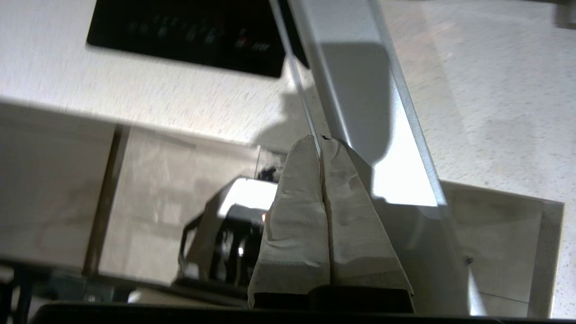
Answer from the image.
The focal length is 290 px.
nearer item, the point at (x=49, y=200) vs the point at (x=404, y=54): point at (x=404, y=54)
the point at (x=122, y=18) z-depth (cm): 43.9
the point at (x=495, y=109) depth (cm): 37.9
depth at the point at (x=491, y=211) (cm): 39.0
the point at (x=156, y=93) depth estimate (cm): 42.9
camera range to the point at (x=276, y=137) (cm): 40.7
